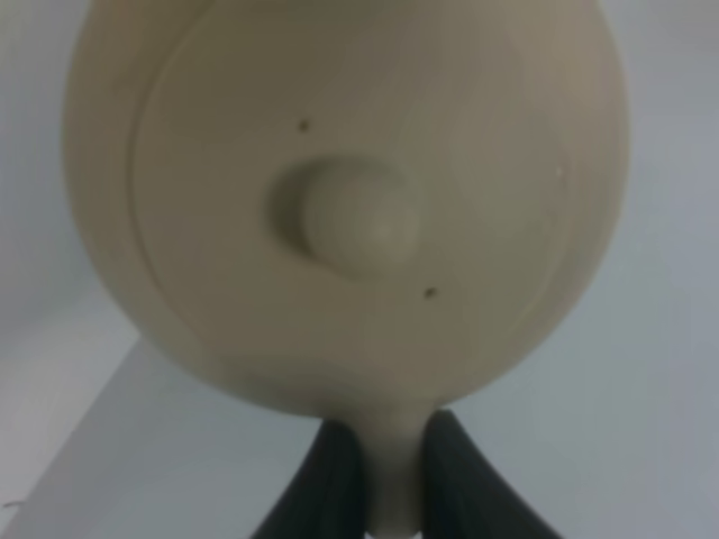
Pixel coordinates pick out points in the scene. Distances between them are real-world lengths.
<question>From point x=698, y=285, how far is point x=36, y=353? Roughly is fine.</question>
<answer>about 10 inches</answer>
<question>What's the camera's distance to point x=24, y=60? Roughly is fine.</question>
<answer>about 8 inches</answer>
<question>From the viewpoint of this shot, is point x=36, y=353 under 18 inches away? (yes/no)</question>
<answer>yes</answer>
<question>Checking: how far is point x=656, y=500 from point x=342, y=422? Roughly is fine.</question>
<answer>about 9 inches</answer>
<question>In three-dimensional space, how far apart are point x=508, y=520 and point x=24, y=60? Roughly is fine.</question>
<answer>about 7 inches</answer>
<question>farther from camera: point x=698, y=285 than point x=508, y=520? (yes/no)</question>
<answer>yes</answer>
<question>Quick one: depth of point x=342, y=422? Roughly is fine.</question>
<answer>about 4 inches</answer>
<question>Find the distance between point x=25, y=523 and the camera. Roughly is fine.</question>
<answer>about 11 inches</answer>
